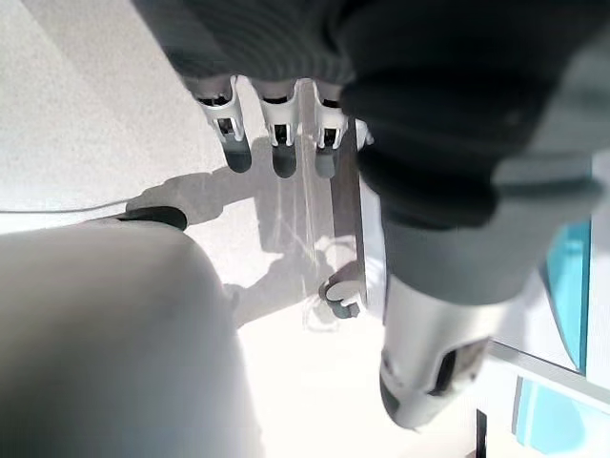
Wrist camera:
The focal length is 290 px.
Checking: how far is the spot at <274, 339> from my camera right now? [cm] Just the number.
75.7
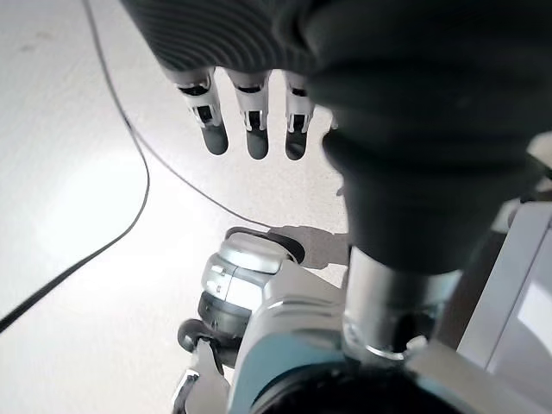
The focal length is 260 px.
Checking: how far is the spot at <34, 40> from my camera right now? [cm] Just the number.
64.9
